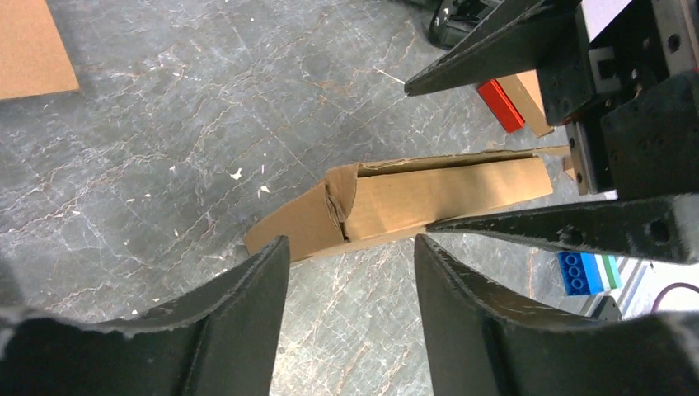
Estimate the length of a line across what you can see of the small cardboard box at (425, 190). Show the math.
True size: about 22.5 cm
Edge pixels: (251, 229), (544, 165)
Size in pixels = sqrt((544 - 251)^2 + (229 - 165)^2) = 300 px
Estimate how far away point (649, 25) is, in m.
0.144
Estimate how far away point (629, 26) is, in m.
0.150
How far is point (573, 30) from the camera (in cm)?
16.7
